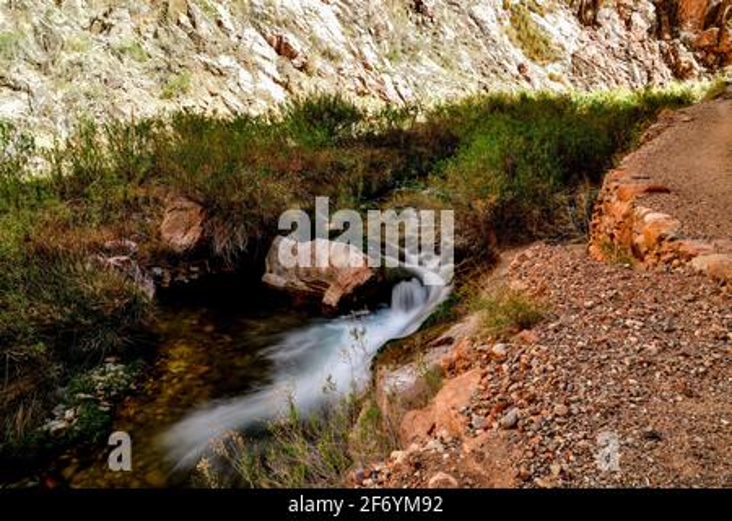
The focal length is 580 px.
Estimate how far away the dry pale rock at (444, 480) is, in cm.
237.4
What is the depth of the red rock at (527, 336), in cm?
337.9
